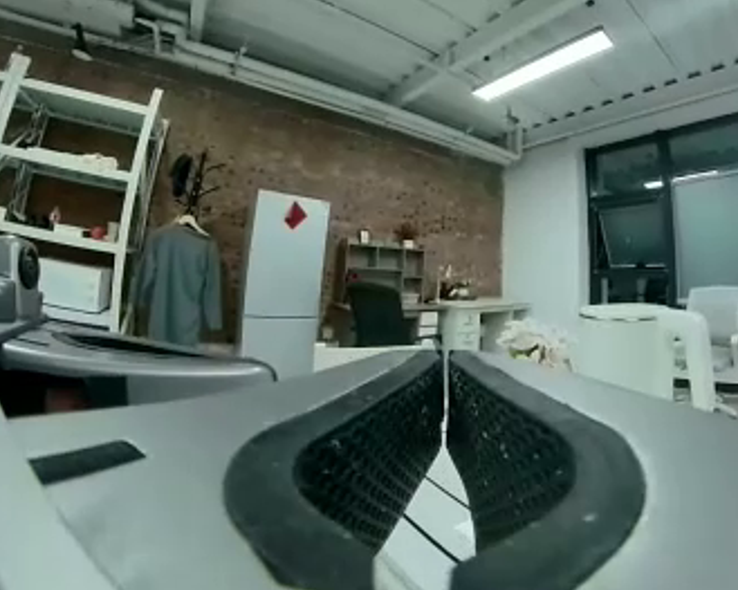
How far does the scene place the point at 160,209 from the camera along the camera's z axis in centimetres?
250.6

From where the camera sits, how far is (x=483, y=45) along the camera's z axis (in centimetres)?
188.1

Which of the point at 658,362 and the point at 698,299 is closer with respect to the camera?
the point at 658,362

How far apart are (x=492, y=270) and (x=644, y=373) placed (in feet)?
13.13

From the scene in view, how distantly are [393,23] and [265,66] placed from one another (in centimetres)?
108.3

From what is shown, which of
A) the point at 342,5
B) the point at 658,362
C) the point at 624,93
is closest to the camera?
the point at 658,362

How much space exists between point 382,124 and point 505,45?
150.3cm

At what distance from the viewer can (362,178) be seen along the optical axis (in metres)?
3.23

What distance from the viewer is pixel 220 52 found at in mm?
2117

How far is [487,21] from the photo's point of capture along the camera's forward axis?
1.79 meters

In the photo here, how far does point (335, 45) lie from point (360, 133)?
0.92 m

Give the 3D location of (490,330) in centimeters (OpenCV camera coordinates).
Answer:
(141.0, 47.4, 396.9)

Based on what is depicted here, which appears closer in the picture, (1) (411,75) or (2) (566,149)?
(1) (411,75)

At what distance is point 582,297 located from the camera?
10.797 feet

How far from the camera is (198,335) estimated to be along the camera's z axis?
7.672ft

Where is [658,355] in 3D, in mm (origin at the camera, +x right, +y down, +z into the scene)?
(357, 104, 351)

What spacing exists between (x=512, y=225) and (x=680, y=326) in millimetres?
4115

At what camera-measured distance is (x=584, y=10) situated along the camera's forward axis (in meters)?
1.43

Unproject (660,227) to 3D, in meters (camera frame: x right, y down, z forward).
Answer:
(2.943, -0.500, 2.634)

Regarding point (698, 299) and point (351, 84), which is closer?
point (698, 299)

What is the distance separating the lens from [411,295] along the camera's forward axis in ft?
11.76

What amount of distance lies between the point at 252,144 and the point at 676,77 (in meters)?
4.01

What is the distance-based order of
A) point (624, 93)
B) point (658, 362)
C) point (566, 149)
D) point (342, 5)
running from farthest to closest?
point (566, 149) > point (624, 93) > point (342, 5) > point (658, 362)
